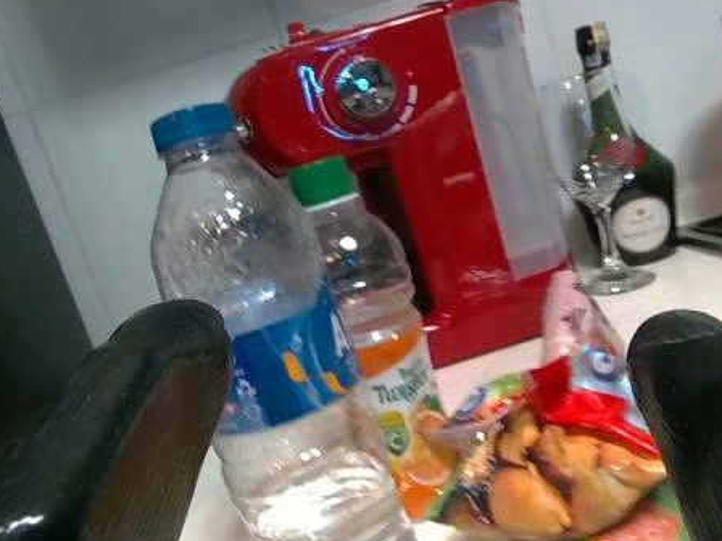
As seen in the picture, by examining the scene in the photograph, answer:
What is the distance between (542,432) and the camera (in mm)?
249

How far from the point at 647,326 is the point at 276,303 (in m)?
0.141

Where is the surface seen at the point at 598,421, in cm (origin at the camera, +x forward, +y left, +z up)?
(23.9, -8.7, -5.5)

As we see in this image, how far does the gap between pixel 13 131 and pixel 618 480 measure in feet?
2.251

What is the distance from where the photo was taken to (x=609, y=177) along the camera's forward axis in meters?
0.608

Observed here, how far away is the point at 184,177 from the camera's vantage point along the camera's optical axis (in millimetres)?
231

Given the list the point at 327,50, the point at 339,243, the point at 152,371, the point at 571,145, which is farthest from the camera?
the point at 571,145

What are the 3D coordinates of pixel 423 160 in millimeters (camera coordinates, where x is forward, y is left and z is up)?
(517, -48, 86)

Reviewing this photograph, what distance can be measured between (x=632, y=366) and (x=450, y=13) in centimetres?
45.0

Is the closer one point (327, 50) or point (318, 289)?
point (318, 289)

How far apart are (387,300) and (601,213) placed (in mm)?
372

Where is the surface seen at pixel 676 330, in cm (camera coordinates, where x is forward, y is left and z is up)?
(8.9, -4.3, -0.8)

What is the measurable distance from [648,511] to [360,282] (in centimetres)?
15.2

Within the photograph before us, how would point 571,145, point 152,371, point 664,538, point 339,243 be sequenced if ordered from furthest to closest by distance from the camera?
point 571,145, point 339,243, point 664,538, point 152,371

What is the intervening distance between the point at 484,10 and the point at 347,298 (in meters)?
0.309

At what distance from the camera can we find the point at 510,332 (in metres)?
0.538

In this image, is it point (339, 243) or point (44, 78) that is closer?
point (339, 243)

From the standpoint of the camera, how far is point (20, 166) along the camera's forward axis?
64.6cm

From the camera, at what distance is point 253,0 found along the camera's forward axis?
689 mm

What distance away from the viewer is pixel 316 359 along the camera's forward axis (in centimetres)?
22.4

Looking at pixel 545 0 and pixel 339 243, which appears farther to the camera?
pixel 545 0

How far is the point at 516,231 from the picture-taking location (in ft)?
1.742

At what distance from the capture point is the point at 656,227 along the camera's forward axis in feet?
2.092
